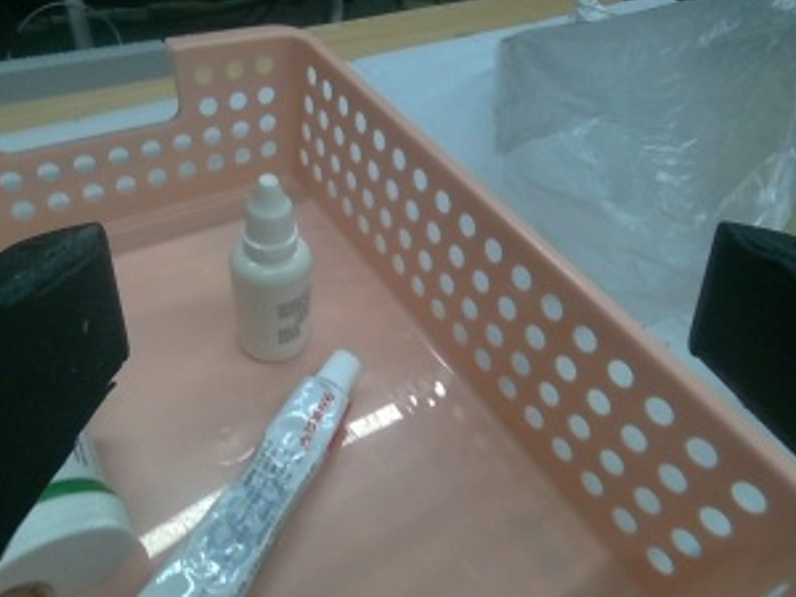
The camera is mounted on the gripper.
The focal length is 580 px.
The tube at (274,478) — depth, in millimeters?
That's 194 millimeters.

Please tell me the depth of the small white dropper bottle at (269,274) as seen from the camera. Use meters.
0.208 meters, roughly.

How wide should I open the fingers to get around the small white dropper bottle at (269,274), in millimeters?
Something like 29 millimeters.

